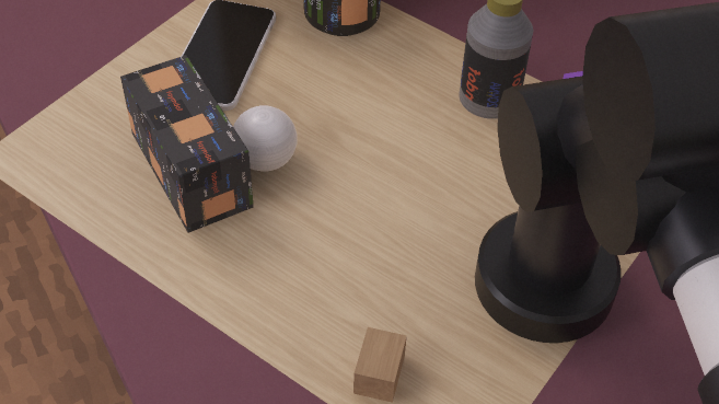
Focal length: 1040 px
Is the camera more than 2 m away from the ball at [267, 137]? (Y/N)
Answer: N
How distant is the box at [188, 142] from the bottle at [495, 50]? Tell me briefly.
Answer: About 0.275 m.
From the camera, how far is the box at [188, 142]? Tell me briefly.
Answer: Close to 0.839 m.
Camera-to-bottle at [495, 50] range? Answer in a sentence.
Answer: That's 0.901 m.
What is the true 3D distance from the ball at [267, 137] to the spot at [538, 80]? Tell me briefly.
Answer: approx 0.287 m
